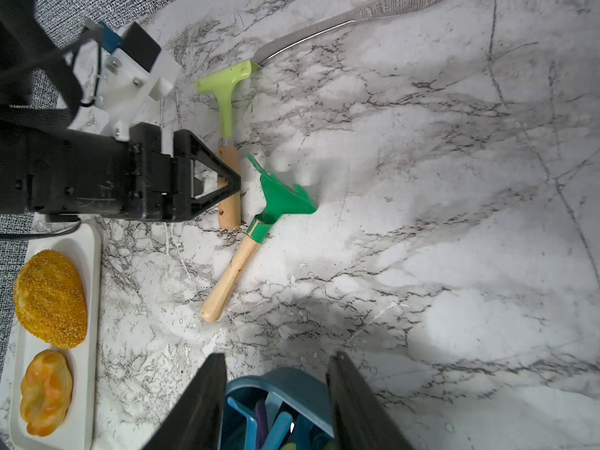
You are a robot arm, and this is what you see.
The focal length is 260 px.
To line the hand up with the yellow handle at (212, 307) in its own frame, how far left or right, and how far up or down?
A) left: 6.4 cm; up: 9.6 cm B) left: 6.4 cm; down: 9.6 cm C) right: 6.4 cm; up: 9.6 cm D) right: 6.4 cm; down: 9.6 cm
B
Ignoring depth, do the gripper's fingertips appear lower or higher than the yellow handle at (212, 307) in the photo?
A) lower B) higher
A
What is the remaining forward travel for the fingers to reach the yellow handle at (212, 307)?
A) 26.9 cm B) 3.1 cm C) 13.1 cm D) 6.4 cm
C
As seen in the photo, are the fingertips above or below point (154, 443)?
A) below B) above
B
